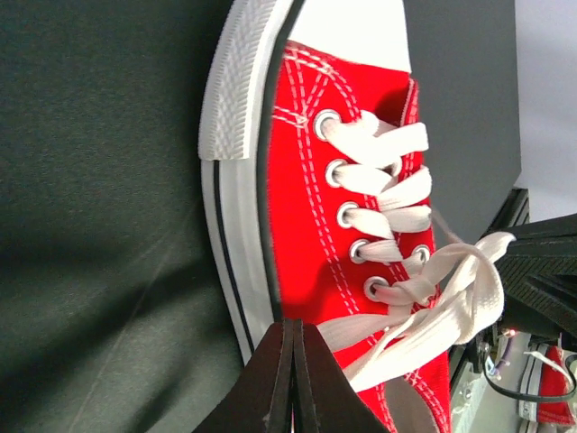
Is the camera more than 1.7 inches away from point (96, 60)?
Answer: Yes.
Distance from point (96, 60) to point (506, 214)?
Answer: Approximately 23.7 inches.
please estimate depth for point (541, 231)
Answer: Approximately 5.1 inches.
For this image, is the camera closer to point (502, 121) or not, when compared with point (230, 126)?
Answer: No.
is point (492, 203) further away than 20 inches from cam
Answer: No.
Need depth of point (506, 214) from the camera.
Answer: Approximately 21.7 inches.
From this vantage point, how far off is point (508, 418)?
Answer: Approximately 21.1 inches.
